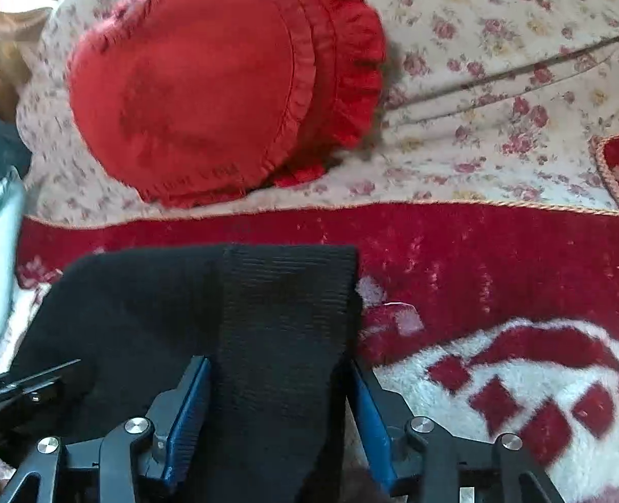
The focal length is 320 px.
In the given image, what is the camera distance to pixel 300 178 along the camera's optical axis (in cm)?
34.8

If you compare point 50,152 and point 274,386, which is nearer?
point 274,386

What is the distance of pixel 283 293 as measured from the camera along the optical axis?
0.374 feet

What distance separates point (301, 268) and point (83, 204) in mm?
619

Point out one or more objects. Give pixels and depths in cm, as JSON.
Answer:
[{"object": "red cushion", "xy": [211, 86], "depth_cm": 26.3}, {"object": "blanket", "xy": [528, 382], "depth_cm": 10.6}]

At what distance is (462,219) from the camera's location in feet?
0.603

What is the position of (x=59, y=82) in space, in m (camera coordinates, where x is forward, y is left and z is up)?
(0.472, 0.551, 0.415)

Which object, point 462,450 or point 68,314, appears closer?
point 462,450

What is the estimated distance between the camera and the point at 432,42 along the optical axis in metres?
0.268

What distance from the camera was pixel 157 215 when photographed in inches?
15.23

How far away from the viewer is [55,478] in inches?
1.57

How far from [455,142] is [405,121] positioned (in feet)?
0.199

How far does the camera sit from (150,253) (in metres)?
0.140

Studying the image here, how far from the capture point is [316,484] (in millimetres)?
85

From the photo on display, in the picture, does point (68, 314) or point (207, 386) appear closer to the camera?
point (207, 386)

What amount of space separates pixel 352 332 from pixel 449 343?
56mm

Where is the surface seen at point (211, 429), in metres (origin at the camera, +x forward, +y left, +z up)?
(0.097, 0.035, -0.065)

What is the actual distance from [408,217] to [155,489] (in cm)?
19.3
